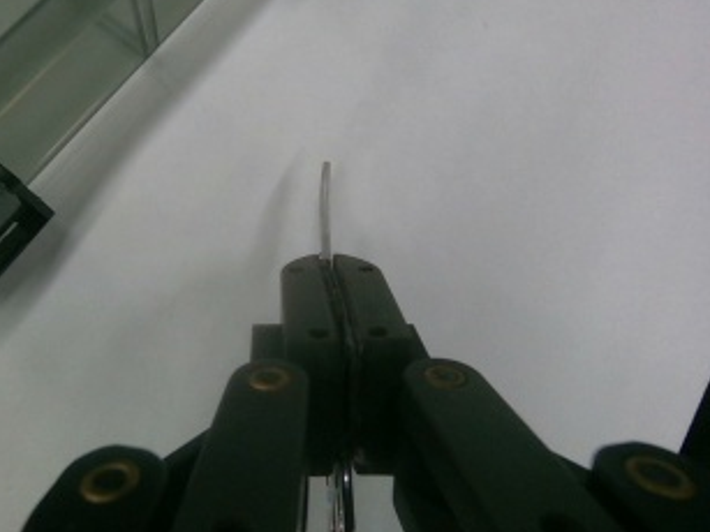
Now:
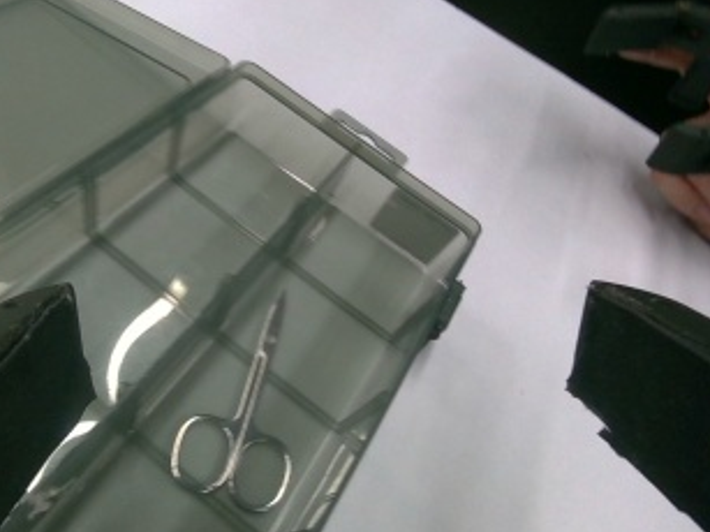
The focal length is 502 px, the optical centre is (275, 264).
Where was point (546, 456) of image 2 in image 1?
[503, 108]
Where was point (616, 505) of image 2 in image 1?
[603, 176]
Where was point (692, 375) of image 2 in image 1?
on the gripper
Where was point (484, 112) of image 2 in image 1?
out of view
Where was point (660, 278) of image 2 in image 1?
out of view
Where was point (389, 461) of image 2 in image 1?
[234, 101]
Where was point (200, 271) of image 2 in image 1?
out of view
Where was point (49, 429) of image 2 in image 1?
on the gripper
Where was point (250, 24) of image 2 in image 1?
out of view
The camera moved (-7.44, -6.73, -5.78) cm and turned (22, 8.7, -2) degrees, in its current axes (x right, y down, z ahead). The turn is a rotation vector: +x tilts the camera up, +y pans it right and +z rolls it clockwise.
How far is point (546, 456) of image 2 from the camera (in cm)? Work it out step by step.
Match in image 1: (503, 108)
Lens distortion: small
With the camera's turn undone = (503, 108) rotated by (-22, -8.7, 2) degrees = (411, 315)
Disparity in y = 315 - 456 = -141 px
Pixels from centre = 315 - 264 = 51 px
Depth = (focal length * move down - pixels from centre * move ahead) / disparity = (502 * (-6.73) - 51 * (-5.78)) / (-141) = (-3378.46 - (-294.78)) / (-141) = -3083.68 / (-141) = 21.9 cm
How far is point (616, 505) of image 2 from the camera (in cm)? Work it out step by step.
Match in image 1: (603, 176)
Lens distortion: small
With the camera's turn undone = (603, 176) rotated by (-22, -8.7, 2) degrees = (505, 380)
Disparity in y = 380 - 505 = -125 px
Pixels from centre = 380 - 264 = 116 px
Depth = (focal length * move down - pixels from centre * move ahead) / disparity = (502 * (-6.73) - 116 * (-5.78)) / (-125) = (-3378.46 - (-670.48)) / (-125) = -2707.98 / (-125) = 21.7 cm
